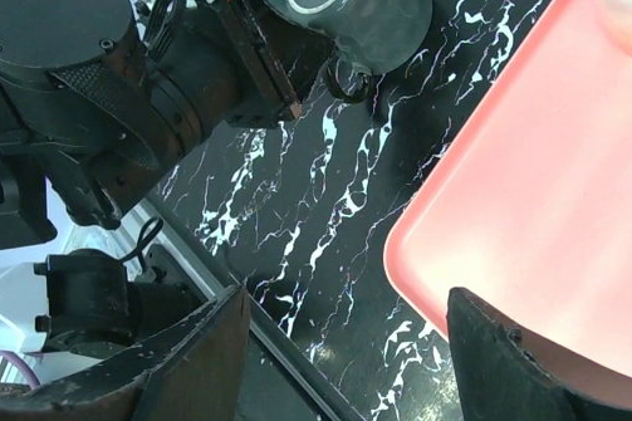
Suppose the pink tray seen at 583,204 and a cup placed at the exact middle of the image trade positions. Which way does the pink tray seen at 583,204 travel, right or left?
left
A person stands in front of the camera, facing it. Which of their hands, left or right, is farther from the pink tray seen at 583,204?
right
